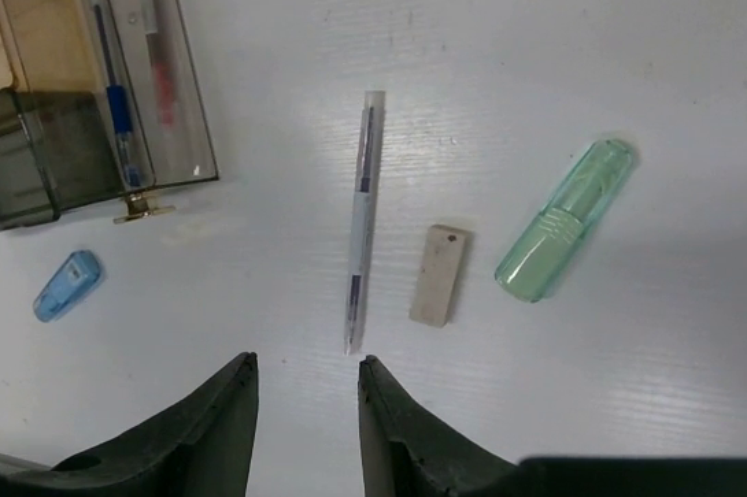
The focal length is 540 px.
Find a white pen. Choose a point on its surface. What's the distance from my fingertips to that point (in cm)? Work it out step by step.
Where the fingertips would meet: at (306, 366), depth ≈ 14.9 cm
White pen: at (374, 99), depth ≈ 29.1 cm
Forward = object depth - fingertip depth = 29.1 - 14.9 = 14.2 cm
Right of the fingertips ≈ 3.2 cm
Down from the fingertips ≈ -12.6 cm
Straight-line distance = sqrt(forward^2 + right^2 + down^2) = sqrt(14.2^2 + 3.2^2 + (-12.6)^2) = 19.3 cm
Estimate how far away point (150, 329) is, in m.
0.41
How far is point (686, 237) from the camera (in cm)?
24.8
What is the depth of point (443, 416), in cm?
32.4
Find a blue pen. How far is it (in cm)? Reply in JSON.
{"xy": [121, 119], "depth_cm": 35.5}
